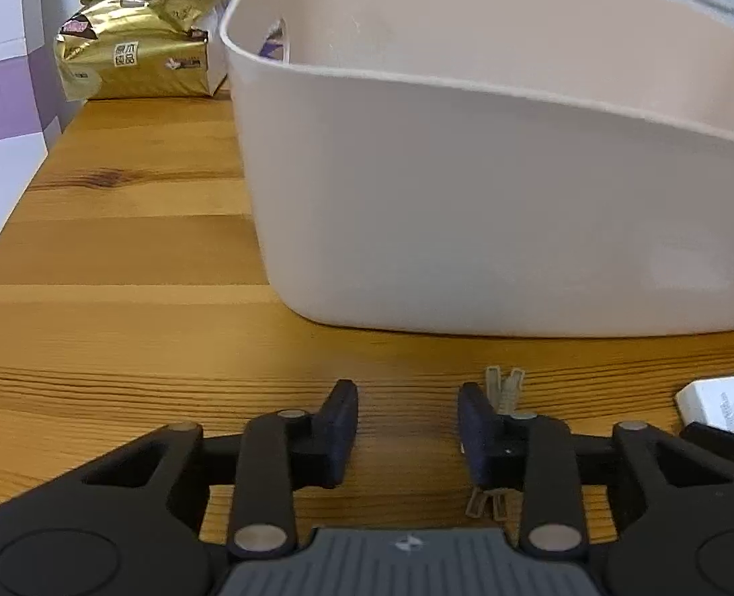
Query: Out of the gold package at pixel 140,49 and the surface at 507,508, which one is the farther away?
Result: Farther: the gold package at pixel 140,49
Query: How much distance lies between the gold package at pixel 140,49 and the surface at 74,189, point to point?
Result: Roughly 0.12 m.
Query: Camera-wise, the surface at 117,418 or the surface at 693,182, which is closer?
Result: the surface at 693,182
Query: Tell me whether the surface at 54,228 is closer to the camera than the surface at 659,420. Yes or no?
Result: No.
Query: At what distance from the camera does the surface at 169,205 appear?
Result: I'd estimate 0.26 m.
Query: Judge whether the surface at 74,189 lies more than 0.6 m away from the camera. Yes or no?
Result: No.
